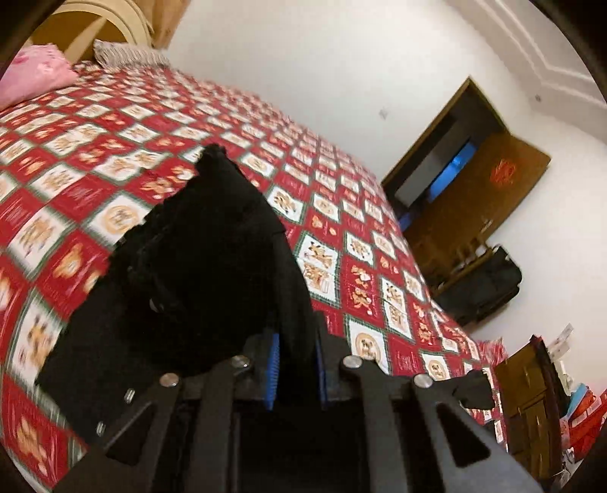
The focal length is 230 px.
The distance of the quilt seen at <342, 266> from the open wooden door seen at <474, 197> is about 2.7 m.
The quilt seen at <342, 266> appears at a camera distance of 0.4 m.
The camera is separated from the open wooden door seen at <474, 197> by 2.1 m.
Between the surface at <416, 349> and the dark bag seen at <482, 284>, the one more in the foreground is the surface at <416, 349>.
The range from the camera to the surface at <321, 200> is 0.6 m.
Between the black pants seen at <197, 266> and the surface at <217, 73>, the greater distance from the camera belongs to the surface at <217, 73>.
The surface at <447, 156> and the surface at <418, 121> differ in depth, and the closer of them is the surface at <418, 121>.
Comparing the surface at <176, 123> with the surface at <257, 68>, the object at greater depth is the surface at <257, 68>.
